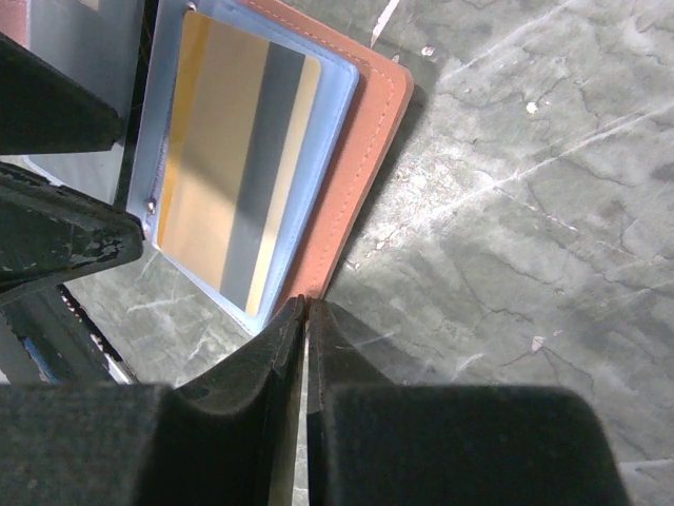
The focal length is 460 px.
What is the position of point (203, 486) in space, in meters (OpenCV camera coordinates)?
(-0.013, 0.023, 0.044)

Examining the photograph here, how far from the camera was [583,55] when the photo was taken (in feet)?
0.321

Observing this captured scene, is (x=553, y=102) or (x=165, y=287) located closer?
(x=553, y=102)

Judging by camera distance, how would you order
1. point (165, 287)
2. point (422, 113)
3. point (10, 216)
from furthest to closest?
point (165, 287), point (422, 113), point (10, 216)

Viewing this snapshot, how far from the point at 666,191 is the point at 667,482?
2.81 inches

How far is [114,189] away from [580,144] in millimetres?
149

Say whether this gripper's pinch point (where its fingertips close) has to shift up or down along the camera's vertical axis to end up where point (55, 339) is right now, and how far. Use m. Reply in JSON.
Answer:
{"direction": "down", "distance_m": 0.033}

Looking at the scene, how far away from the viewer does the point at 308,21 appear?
0.127 metres

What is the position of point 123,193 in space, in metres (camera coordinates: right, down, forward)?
(-0.080, -0.022, 0.167)

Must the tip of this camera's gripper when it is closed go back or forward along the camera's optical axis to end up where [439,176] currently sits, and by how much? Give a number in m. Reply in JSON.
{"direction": "back", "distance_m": 0.028}

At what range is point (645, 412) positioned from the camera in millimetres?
111

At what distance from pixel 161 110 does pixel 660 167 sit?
141 millimetres

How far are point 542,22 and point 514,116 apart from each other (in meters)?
0.020

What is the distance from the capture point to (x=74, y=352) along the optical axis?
256mm

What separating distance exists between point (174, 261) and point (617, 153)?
0.144 metres

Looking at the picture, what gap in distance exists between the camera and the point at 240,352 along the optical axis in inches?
3.81

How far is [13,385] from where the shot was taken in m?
0.033

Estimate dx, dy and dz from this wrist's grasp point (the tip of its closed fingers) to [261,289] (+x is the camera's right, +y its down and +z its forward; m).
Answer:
(-0.015, -0.006, 0.004)

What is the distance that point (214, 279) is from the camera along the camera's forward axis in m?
0.163

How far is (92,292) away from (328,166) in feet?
0.541

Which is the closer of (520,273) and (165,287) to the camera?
(520,273)

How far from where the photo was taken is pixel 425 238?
12.8 cm

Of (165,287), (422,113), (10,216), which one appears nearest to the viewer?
(10,216)

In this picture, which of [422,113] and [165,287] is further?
[165,287]

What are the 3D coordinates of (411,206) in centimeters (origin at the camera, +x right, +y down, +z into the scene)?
(2.0, -1.3, 12.7)

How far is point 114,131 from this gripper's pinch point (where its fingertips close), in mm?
91

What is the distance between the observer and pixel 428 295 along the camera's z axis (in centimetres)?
13.2
